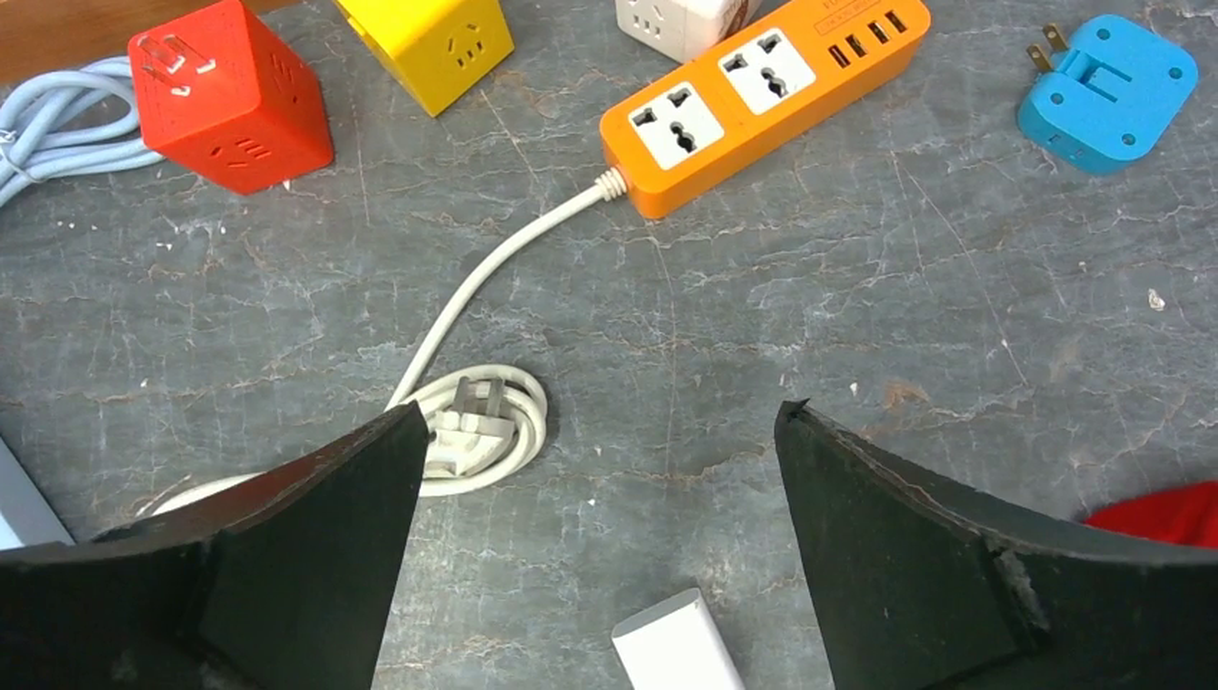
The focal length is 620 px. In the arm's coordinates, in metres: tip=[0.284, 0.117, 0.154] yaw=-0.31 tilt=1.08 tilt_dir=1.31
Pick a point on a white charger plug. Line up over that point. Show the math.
White charger plug: pixel (674, 654)
Spot straight below the gripper: (630, 441)
Gap right in the image ~ 0.019 m
Gap up in the image ~ -0.088 m
Image right, in the arm's axes = (cos(yaw), sin(yaw)) = (cos(-0.31), sin(-0.31)) = (0.952, -0.305)
Image up, in the arm's axes = (-sin(yaw), cos(yaw)) = (0.305, 0.952)
Move = gap right * image right + gap up * image up = 0.019 * (0.952, -0.305) + (-0.088) * (0.305, 0.952) = (-0.009, -0.090) m
Target = tip + move = (0.284, 0.117) + (-0.009, -0.090) = (0.275, 0.027) m
Distance to move = sqrt((-0.009)**2 + (-0.090)**2) = 0.090 m
Lined up before the move (within 0.02 m)? 0.090 >= 0.02, so no
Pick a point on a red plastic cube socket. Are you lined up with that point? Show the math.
Red plastic cube socket: pixel (230, 104)
Spot straight below the gripper: (630, 441)
Gap right in the image ~ -0.175 m
Gap up in the image ~ 0.146 m
Image right, in the arm's axes = (cos(yaw), sin(yaw)) = (cos(-0.31), sin(-0.31)) = (0.952, -0.305)
Image up, in the arm's axes = (-sin(yaw), cos(yaw)) = (0.305, 0.952)
Move = gap right * image right + gap up * image up = -0.175 * (0.952, -0.305) + 0.146 * (0.305, 0.952) = (-0.122, 0.192) m
Target = tip + move = (0.284, 0.117) + (-0.122, 0.192) = (0.162, 0.309) m
Distance to move = sqrt((-0.122)**2 + 0.192**2) = 0.227 m
Lined up (within 0.02 m)? 0.227 >= 0.02, so no
